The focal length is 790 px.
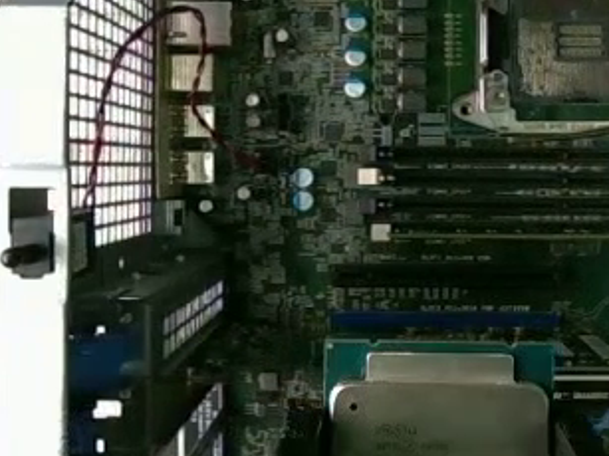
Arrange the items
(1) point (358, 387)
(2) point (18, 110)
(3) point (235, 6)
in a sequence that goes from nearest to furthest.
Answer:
(1) point (358, 387)
(2) point (18, 110)
(3) point (235, 6)

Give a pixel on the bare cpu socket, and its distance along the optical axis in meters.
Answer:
[580, 38], 0.304 meters

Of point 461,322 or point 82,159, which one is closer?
point 82,159

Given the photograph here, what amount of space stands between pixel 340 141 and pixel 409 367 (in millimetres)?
176

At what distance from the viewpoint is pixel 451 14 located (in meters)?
0.311

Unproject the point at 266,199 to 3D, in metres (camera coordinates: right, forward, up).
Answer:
(-0.015, 0.326, 0.012)

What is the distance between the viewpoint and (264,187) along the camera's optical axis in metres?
0.325

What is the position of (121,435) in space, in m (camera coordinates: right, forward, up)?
(-0.049, 0.224, -0.056)

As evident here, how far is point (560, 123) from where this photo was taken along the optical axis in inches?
12.17

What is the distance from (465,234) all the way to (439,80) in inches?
2.52

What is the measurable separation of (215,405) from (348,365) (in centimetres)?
17.8

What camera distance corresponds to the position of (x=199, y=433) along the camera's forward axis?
29.5 cm

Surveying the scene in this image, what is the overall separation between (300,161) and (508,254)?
0.093 m

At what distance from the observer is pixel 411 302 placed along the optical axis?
322 millimetres

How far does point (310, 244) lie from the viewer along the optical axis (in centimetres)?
32.6

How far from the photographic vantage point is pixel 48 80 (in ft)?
0.579

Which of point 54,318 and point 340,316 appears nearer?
point 54,318

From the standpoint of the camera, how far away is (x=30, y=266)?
180 mm
